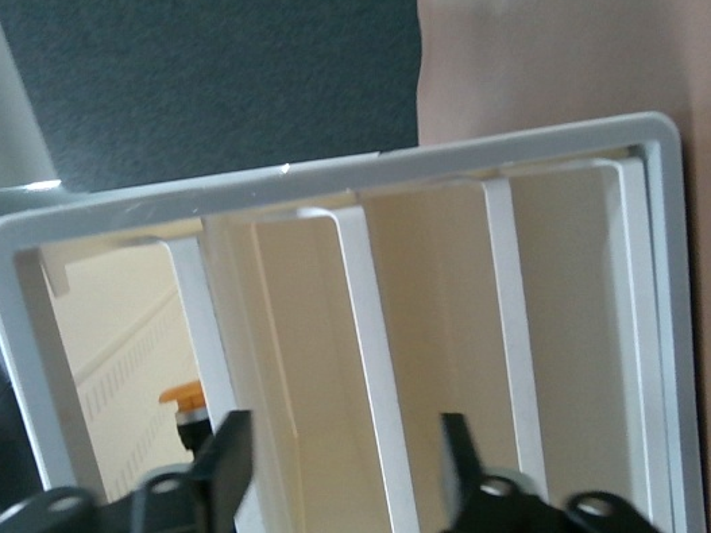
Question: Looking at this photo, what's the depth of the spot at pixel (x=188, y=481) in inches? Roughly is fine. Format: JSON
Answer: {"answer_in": 5}

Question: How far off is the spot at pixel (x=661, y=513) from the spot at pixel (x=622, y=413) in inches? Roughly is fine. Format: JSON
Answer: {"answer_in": 2}

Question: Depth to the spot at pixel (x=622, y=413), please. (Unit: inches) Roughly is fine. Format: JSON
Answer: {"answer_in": 11}

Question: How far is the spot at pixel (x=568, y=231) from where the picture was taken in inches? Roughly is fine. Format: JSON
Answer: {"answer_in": 10}

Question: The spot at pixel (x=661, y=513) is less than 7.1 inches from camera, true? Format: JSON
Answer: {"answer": false}

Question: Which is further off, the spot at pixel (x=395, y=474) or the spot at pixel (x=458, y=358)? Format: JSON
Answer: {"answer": "spot at pixel (x=458, y=358)"}

